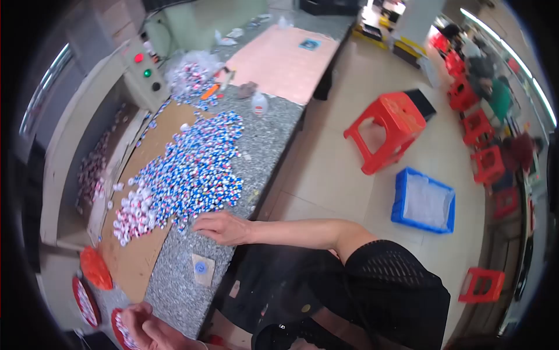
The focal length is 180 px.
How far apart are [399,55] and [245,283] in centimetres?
324.4

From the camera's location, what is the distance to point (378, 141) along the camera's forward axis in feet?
4.815

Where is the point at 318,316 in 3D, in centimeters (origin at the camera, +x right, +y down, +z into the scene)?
(4.1, 18.7, 17.7)

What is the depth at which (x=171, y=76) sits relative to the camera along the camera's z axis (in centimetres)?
46.5

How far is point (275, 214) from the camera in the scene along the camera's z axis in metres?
1.120

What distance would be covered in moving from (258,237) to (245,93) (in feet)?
1.348

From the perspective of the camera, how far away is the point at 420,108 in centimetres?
132.8

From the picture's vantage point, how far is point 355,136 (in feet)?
3.888

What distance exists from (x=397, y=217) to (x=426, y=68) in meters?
2.556

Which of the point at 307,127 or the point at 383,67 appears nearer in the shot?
the point at 307,127

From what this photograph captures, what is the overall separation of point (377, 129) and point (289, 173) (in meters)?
0.934

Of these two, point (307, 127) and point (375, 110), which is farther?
point (307, 127)

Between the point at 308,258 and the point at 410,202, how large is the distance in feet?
3.304

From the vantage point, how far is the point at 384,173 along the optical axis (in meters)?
1.241

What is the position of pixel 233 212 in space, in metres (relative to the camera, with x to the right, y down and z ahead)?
(-0.127, 0.093, 0.404)

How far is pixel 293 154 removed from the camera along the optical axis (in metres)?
1.247

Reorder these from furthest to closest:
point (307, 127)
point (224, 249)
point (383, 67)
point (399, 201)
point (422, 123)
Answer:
point (383, 67)
point (307, 127)
point (399, 201)
point (422, 123)
point (224, 249)

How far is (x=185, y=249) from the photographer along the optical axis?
36.5cm

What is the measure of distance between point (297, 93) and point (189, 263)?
1.857 ft

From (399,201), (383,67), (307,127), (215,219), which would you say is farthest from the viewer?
(383,67)

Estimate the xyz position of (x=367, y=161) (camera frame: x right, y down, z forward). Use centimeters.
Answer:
(55.2, -7.9, 114.8)

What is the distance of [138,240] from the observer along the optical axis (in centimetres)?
34.3

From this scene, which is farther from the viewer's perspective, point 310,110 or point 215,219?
point 310,110
